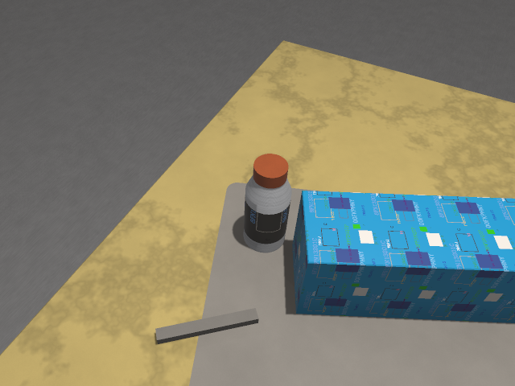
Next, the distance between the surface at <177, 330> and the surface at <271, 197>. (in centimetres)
13.9 centimeters

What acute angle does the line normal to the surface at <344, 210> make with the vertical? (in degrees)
0 deg

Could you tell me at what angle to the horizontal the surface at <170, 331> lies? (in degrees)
0 deg

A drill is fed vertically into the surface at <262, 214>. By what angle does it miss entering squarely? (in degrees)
90 deg

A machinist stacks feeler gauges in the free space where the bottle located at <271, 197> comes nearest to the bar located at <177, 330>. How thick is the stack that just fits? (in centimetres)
6.5 centimeters

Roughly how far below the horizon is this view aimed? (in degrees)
48 deg

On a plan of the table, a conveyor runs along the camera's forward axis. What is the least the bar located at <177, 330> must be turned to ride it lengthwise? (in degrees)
72 deg

